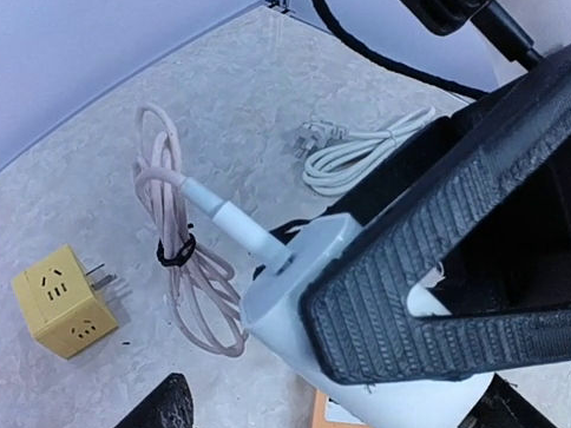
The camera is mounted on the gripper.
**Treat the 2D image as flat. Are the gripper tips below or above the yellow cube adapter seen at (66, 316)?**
below

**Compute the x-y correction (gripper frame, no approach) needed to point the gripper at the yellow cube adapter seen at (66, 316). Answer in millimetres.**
183 left / 105 down

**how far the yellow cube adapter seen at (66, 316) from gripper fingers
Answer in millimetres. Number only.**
243

